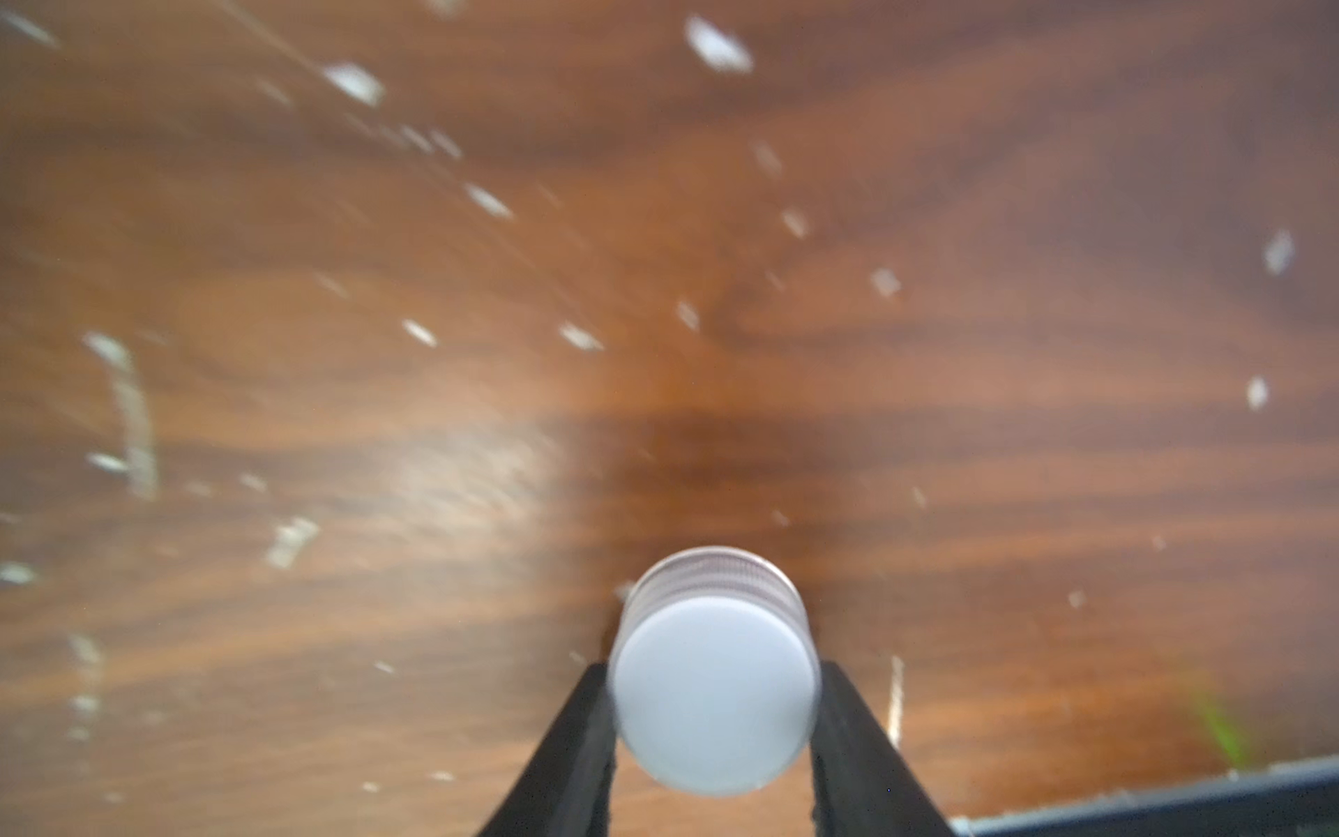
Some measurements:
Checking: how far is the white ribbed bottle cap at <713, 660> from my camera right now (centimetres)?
8.2
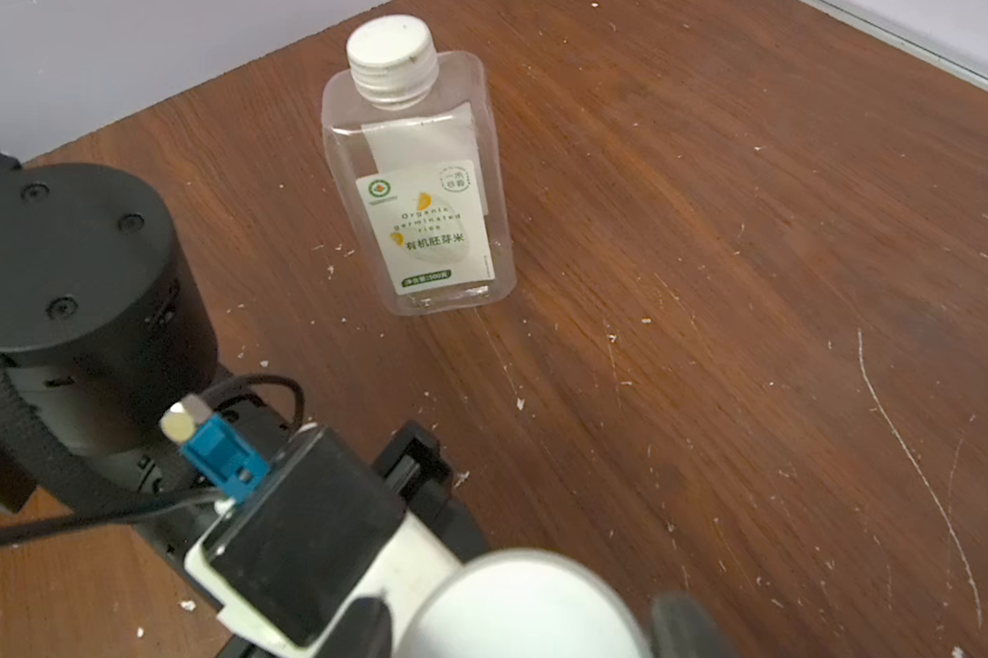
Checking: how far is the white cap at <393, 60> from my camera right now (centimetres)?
27.7
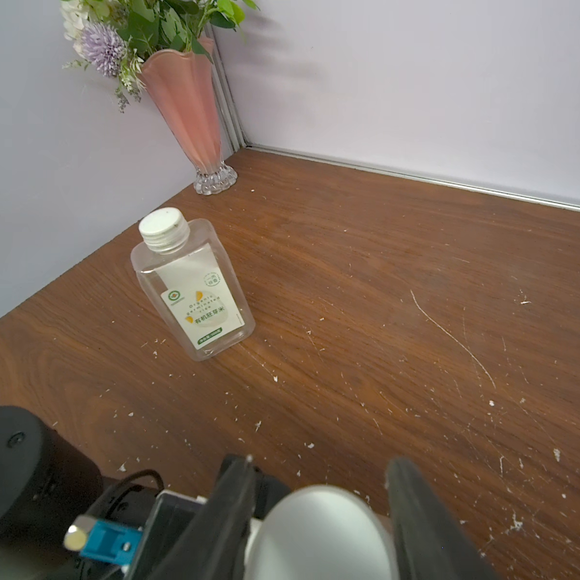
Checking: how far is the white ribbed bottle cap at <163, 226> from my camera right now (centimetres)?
29.8
